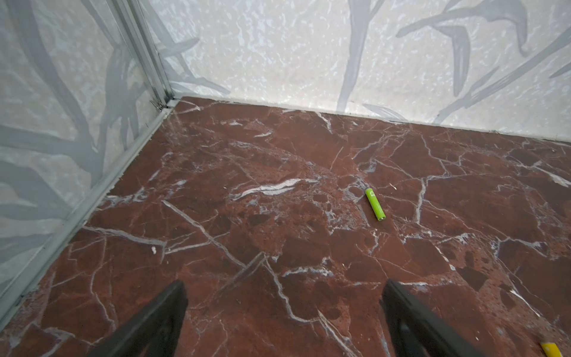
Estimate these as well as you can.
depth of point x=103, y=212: 0.25 meters.
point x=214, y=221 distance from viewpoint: 0.25 meters.
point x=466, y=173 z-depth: 0.32 meters.
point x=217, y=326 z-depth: 0.19 meters.
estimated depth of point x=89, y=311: 0.19 meters.
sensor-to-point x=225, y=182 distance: 0.29 meters.
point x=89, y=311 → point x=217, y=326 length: 0.12 meters.
